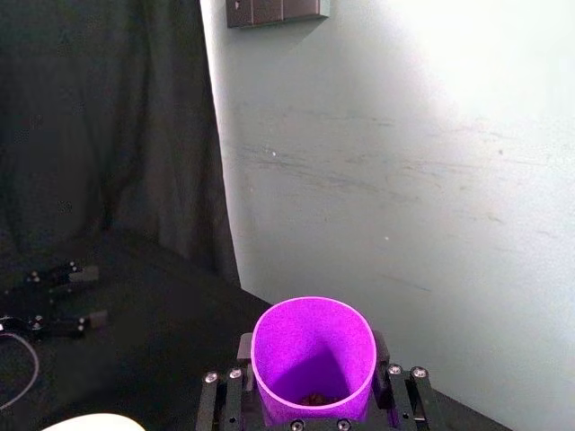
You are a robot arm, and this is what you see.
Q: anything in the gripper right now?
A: Yes, it has a bright purple cup between its fingers.
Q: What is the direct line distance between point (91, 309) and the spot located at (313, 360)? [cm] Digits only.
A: 54.6
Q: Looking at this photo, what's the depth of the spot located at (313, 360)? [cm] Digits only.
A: 16.8
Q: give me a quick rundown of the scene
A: A purple cup is held at the bottom of the view, over a black surface. Behind it is a pale wall with scuff marks, with dark cloth hanging to the left. Part of a white object shows at the bottom left, and some black mechanical parts with a cable sit at the left edge.
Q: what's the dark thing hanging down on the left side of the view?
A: It's a black cloth or curtain.
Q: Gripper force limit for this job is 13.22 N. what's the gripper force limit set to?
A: 13.22 N
